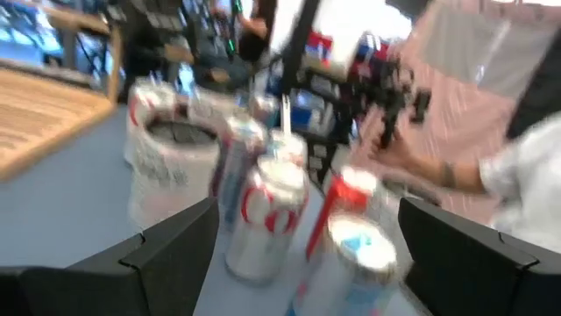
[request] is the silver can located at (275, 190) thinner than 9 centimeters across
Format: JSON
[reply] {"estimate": true}
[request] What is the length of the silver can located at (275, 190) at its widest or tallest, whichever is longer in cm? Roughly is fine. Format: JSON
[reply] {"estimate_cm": 13}
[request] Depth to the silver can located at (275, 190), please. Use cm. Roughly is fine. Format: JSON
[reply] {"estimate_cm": 26}
